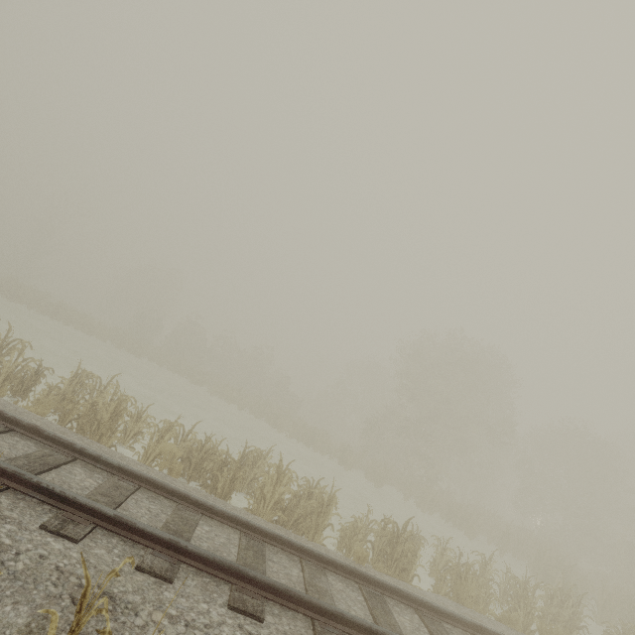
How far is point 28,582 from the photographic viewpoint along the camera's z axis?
321 cm

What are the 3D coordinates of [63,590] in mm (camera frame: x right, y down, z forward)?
(-2627, 2822, 3277)

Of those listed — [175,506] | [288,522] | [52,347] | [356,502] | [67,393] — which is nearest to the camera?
[175,506]

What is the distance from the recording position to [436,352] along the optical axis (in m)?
29.5

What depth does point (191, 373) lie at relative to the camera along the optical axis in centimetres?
3294

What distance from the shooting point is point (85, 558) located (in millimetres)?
3658

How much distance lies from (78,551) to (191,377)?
2894 cm

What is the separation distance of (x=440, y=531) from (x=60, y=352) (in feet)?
84.6

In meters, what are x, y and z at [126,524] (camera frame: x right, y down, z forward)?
(-2.58, 2.79, 4.29)

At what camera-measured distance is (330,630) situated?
14.1 ft

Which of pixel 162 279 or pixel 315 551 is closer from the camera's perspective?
pixel 315 551

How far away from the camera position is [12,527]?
11.8 ft

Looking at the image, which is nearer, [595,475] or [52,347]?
[52,347]

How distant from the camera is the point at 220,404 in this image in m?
29.2

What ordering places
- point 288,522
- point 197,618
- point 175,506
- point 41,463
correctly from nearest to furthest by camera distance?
point 197,618 → point 41,463 → point 175,506 → point 288,522

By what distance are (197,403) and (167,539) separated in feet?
74.5

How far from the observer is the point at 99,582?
3.48 m

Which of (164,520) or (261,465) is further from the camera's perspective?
(261,465)

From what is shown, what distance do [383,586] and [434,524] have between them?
1718 centimetres
